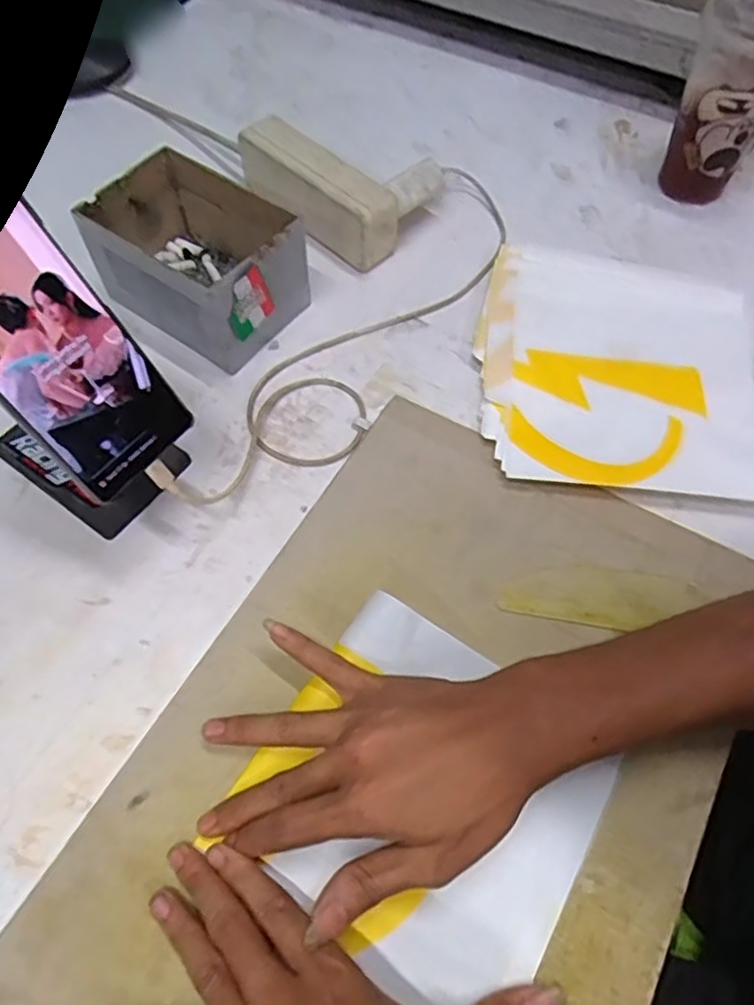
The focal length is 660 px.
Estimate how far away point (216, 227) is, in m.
0.463
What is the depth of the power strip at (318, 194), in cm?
56.4
